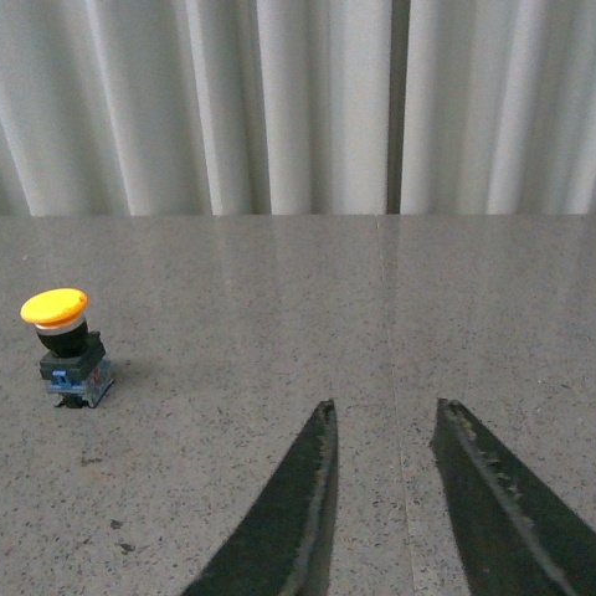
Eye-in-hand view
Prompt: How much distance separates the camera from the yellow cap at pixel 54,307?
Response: Roughly 30.8 cm

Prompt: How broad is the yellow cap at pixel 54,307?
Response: Roughly 3.7 cm

